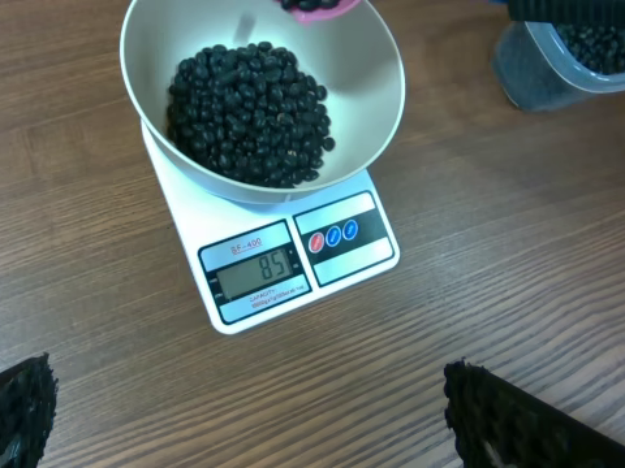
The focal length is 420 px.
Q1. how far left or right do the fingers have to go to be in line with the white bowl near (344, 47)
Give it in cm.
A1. 5.9 cm right, approximately.

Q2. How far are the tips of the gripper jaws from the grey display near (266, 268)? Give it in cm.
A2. roughly 20.0 cm

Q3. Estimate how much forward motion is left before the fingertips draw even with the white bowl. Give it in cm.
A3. 25.3 cm forward.

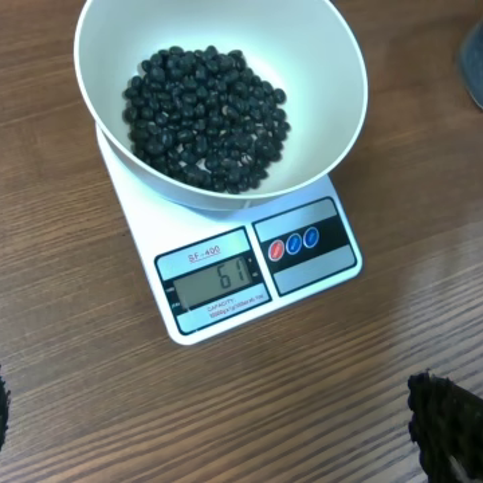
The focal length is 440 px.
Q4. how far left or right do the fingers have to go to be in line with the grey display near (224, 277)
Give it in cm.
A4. 0.4 cm right, approximately.

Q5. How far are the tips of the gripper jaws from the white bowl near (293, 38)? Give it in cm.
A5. roughly 27.1 cm

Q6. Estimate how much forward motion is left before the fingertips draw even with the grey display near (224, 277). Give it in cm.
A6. 18.3 cm forward.

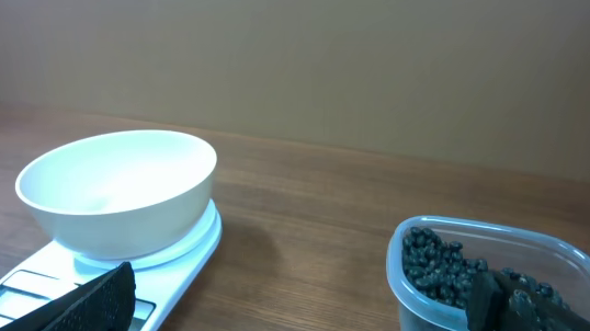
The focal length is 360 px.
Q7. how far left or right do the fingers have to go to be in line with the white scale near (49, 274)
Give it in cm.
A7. 22.7 cm left, approximately.

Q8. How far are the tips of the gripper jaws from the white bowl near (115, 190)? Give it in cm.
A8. roughly 36.5 cm

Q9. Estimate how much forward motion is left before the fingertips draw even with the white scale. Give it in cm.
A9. 16.4 cm forward.

